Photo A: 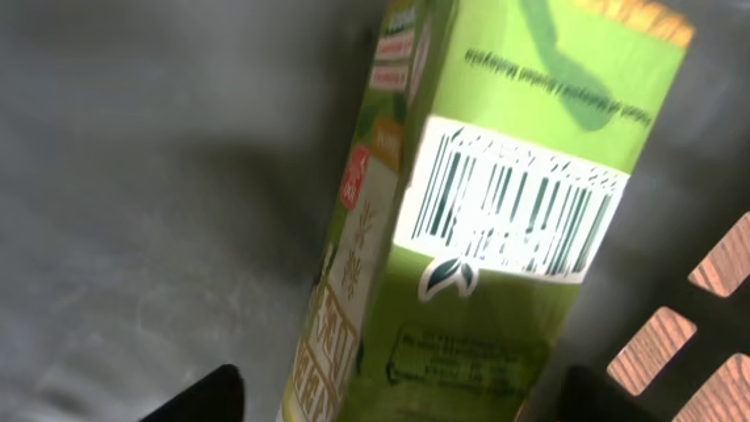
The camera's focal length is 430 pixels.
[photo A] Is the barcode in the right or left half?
Right
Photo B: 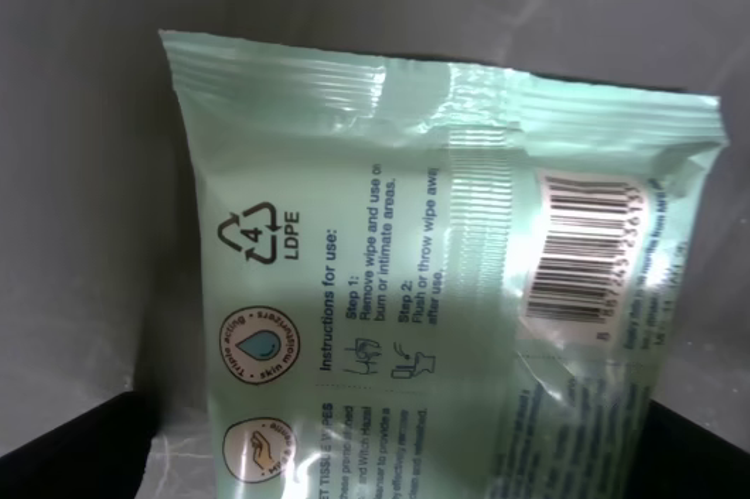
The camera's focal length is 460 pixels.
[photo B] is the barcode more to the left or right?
Right
